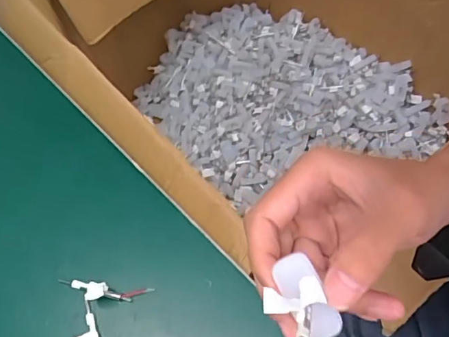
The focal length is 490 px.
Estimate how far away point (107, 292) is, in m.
0.350
